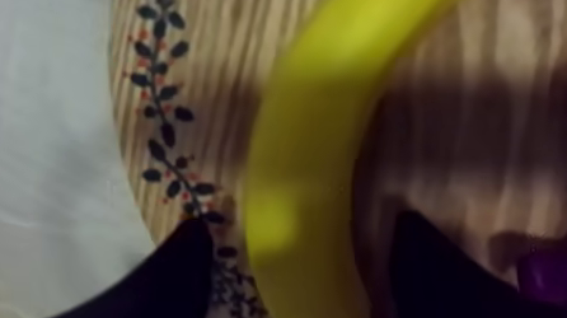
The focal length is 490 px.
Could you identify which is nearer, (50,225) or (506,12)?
(506,12)

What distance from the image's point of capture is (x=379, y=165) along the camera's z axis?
0.588ft

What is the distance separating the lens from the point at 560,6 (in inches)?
5.94

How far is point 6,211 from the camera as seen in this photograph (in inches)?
9.05

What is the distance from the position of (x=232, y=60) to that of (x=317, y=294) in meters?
0.091

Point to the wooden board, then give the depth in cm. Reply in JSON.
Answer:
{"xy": [501, 47], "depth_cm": 16.0}

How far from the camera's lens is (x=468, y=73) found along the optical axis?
0.165 meters

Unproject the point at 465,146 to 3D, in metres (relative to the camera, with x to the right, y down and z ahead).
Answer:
(0.066, -0.004, 0.169)

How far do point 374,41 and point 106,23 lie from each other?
118 millimetres

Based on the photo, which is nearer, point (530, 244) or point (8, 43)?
point (530, 244)

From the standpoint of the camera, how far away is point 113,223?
21.0cm

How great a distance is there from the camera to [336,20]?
0.148 metres

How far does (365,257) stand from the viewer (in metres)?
0.185

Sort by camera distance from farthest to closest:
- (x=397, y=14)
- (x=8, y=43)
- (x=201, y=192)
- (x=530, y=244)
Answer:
(x=8, y=43) → (x=201, y=192) → (x=530, y=244) → (x=397, y=14)

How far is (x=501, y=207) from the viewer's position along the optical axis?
16.8 cm

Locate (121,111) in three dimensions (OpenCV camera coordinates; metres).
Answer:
(-0.067, -0.019, 0.195)

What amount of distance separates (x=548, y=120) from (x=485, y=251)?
2.13 inches

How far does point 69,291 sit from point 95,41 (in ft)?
0.408
